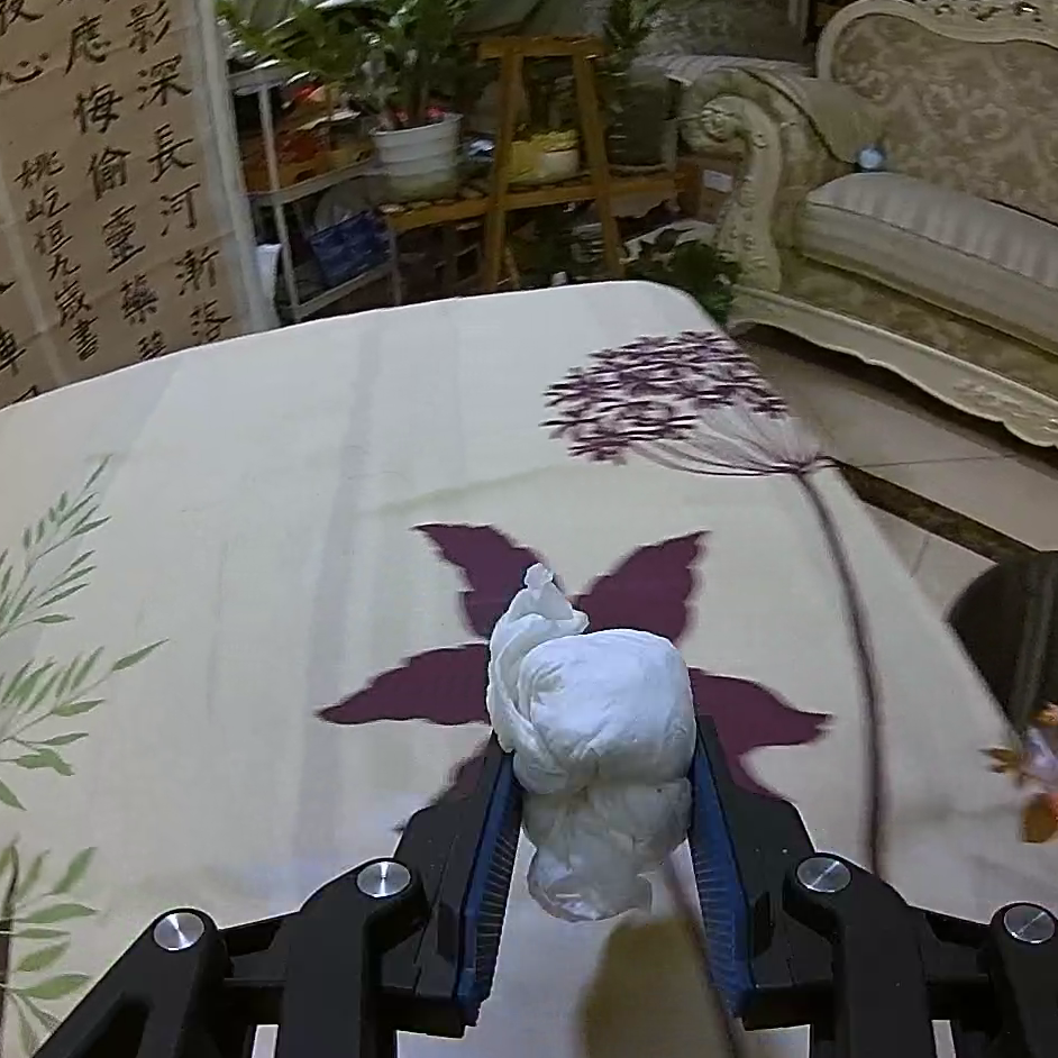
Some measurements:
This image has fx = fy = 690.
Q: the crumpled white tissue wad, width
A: approx. 0.030 m
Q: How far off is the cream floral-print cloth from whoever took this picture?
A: approx. 0.242 m
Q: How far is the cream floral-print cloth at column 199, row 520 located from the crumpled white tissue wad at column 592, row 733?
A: approx. 0.217 m
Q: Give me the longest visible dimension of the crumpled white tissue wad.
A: approx. 0.053 m
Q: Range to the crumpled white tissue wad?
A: approx. 0.101 m
